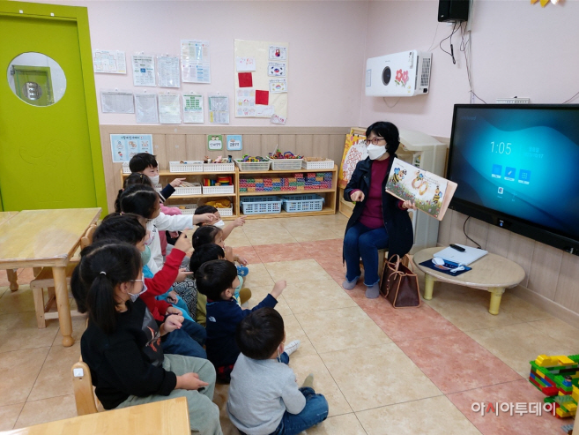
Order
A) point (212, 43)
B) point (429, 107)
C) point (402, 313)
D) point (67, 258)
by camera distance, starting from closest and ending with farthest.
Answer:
point (67, 258)
point (402, 313)
point (429, 107)
point (212, 43)

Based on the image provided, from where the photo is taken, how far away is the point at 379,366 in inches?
86.6

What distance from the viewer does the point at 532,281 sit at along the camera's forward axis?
289 cm

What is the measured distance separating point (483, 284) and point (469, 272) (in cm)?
19

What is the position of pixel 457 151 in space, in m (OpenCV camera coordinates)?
(1.38, -0.54, 3.34)

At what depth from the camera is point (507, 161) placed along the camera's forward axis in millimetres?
2879

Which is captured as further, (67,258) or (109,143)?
(109,143)

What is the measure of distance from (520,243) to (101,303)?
9.33ft

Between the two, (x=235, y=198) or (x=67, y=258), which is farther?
(x=235, y=198)

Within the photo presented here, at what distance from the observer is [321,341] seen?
2416 mm

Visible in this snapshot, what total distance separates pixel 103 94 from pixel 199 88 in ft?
3.41

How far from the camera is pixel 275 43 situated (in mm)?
4812

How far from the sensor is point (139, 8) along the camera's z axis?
4.35 meters

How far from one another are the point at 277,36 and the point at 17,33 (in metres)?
2.75

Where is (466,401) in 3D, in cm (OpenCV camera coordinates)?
(85, 88, 194)

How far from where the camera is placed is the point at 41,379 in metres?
2.08

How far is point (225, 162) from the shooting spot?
15.7 ft

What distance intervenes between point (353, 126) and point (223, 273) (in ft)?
12.8

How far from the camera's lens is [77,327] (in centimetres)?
256

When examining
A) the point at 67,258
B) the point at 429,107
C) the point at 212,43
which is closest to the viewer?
the point at 67,258

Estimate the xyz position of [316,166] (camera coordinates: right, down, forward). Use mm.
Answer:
(335, -628, 4989)

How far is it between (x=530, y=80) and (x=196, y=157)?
137 inches

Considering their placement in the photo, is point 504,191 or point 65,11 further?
point 65,11
